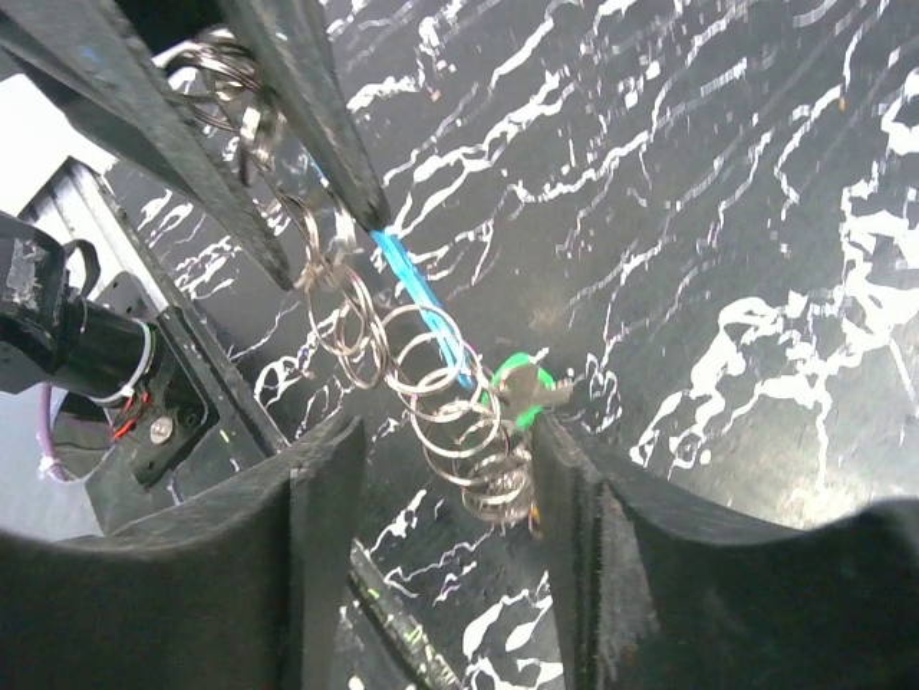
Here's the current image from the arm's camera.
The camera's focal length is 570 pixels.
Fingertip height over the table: 0.129 metres
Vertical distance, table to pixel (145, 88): 0.216 metres
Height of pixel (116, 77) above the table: 0.219 metres
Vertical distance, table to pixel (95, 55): 0.223 metres
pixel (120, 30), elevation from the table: 0.222 metres
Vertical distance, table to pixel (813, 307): 0.000 metres
